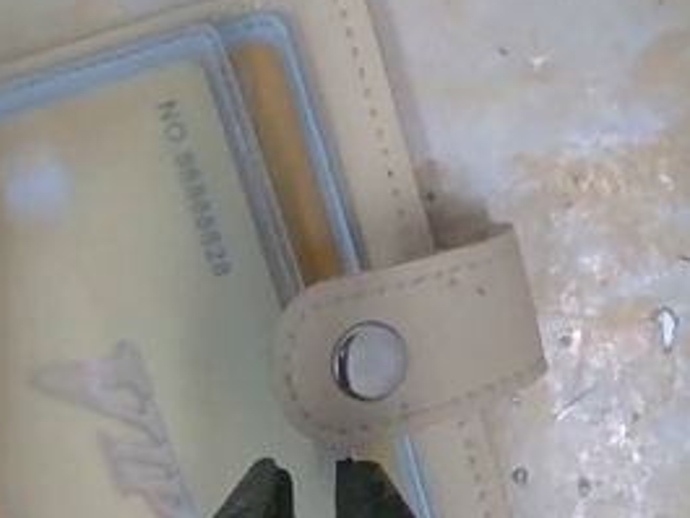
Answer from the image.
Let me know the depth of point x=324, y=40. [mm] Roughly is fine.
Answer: It's roughly 165 mm from the lens.
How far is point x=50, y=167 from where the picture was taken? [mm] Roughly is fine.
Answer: About 166 mm from the camera.
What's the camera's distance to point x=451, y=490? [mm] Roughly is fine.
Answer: About 174 mm.
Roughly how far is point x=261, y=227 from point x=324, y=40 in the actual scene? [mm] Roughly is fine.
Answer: 29 mm
